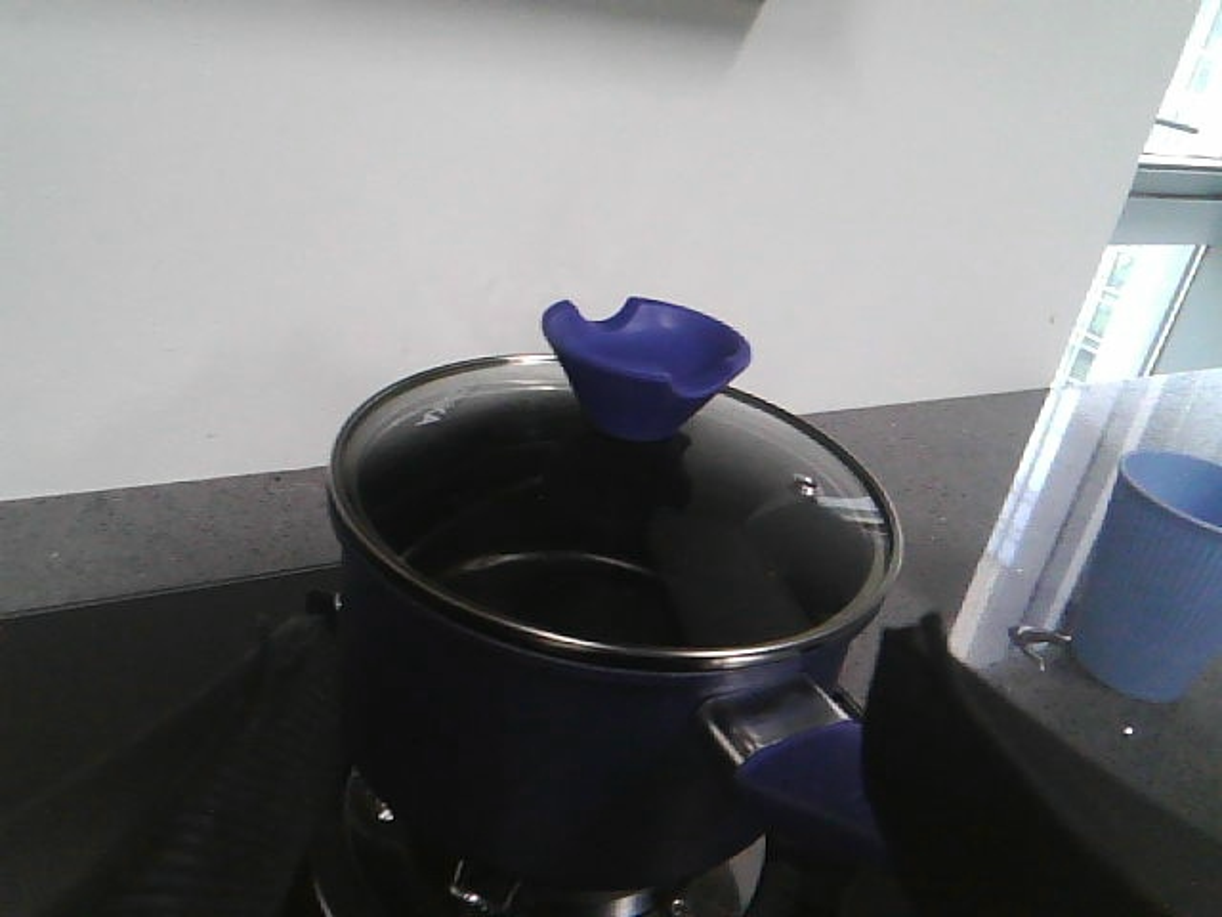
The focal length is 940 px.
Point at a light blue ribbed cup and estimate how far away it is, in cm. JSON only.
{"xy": [1148, 619], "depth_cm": 45.5}
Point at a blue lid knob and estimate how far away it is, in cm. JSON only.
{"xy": [604, 354], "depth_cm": 26.3}
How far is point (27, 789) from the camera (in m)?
0.334
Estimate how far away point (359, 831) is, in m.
0.319
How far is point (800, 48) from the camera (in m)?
0.548
